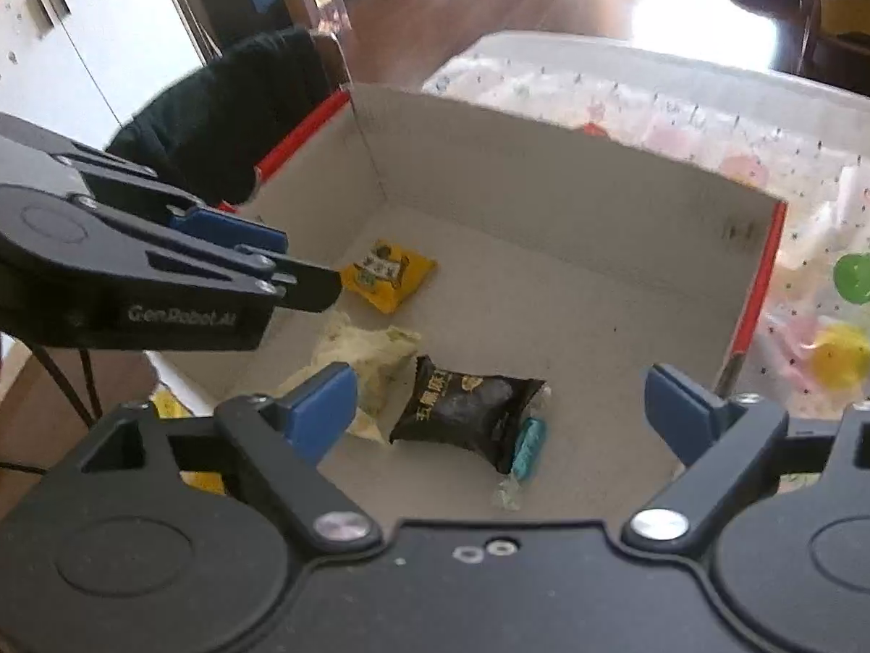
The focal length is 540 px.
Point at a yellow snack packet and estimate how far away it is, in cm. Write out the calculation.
Position in the image: (391, 273)
Opposite edges: (367, 300), (401, 247)
Size in pixels = sqrt((401 - 367)^2 + (300 - 247)^2) = 63 px
Real size ≈ 4.1 cm
Distance from the camera = focal length * real size / size in pixels = 540 * 4.1 / 63 = 35.1 cm
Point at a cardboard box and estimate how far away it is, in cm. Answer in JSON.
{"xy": [593, 260], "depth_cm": 33.4}
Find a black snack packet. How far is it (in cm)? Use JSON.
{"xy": [464, 410], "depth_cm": 26.5}
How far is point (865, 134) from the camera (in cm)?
39.7
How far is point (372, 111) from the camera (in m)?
0.344
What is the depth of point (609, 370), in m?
0.300
